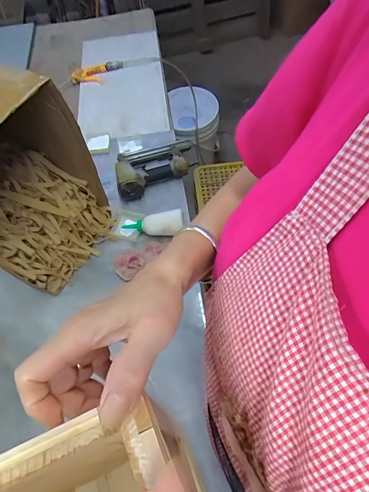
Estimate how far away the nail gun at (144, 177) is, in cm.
85.2
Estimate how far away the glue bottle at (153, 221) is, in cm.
76.1
